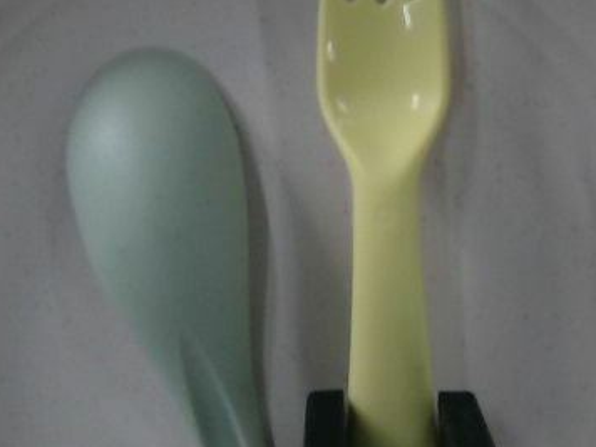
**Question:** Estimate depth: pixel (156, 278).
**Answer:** 0.157 m.

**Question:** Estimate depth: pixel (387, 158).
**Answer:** 0.152 m.

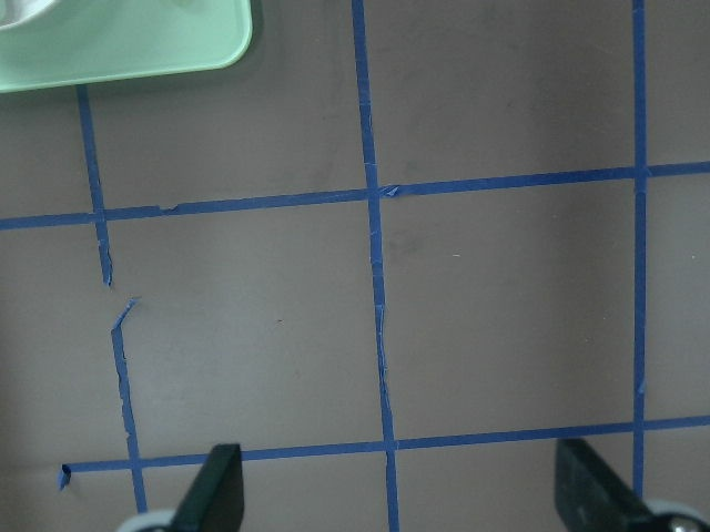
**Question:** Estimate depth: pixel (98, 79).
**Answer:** 0.430 m.

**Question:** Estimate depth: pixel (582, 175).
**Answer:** 0.452 m.

